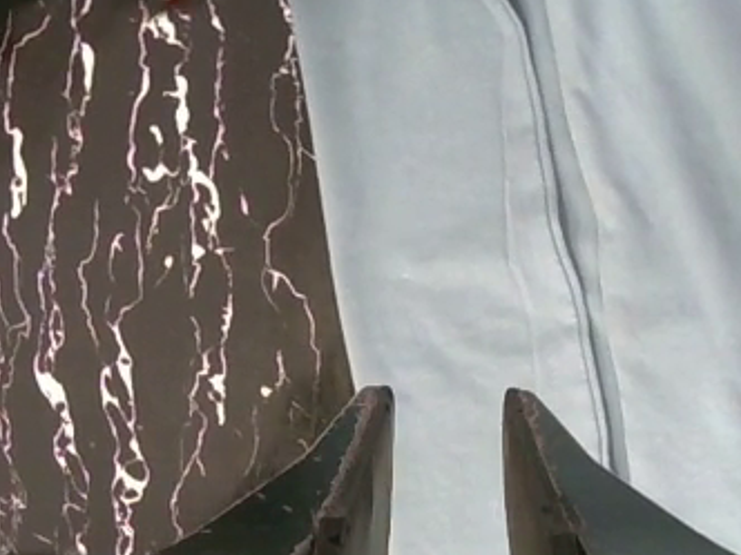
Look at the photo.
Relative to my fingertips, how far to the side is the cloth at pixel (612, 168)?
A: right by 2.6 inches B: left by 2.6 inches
A: right by 2.6 inches

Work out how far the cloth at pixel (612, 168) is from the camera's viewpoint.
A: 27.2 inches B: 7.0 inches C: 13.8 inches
C: 13.8 inches

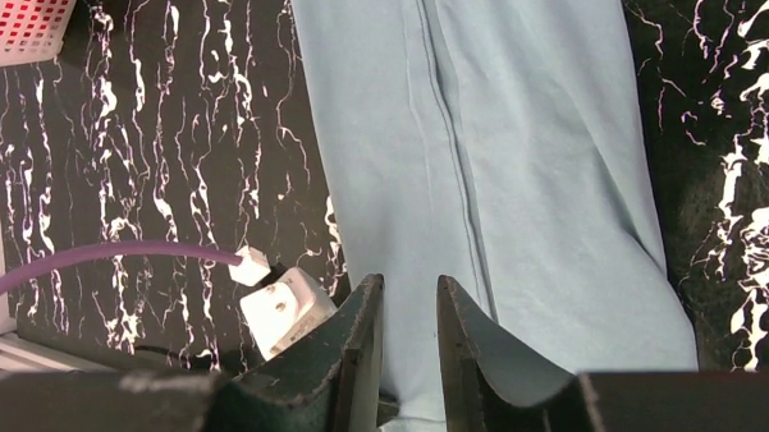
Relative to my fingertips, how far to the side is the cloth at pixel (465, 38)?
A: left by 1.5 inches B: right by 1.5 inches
B: right by 1.5 inches

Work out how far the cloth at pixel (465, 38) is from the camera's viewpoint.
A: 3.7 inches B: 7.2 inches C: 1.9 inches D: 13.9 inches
D: 13.9 inches

